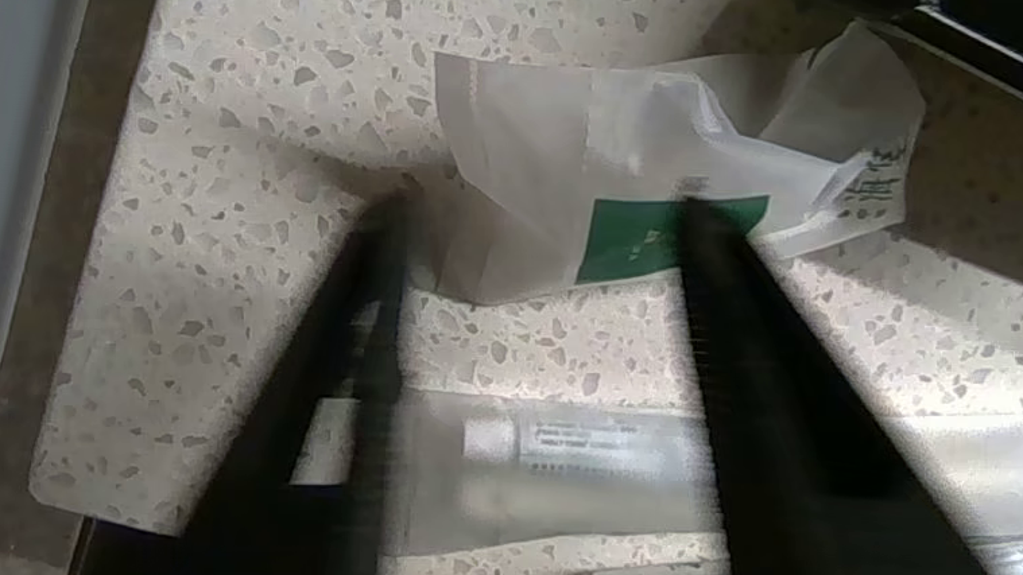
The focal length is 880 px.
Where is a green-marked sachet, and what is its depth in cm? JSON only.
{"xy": [662, 162], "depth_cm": 12.7}
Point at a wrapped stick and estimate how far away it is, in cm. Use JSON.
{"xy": [554, 458], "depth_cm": 18.1}
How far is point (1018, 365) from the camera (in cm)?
19.5
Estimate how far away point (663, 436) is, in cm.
18.4
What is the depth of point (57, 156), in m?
0.409
